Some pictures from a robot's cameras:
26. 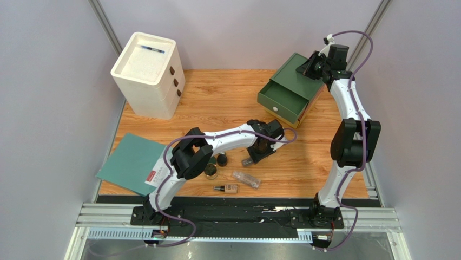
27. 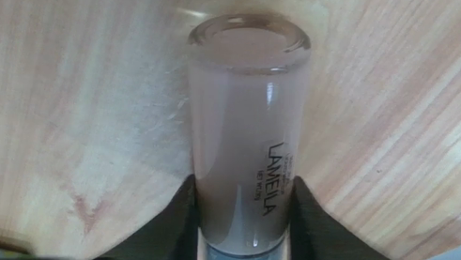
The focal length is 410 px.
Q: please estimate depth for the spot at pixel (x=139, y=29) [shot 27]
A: 4.7 inches
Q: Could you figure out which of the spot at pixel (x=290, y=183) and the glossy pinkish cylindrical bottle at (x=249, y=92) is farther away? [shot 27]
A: the spot at pixel (x=290, y=183)
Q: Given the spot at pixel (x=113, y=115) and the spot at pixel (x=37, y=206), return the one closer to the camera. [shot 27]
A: the spot at pixel (x=113, y=115)
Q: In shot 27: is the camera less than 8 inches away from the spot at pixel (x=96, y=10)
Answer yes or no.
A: yes
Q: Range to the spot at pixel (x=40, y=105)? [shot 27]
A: 5.4 inches
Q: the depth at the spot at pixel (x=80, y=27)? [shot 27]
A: 4.7 inches
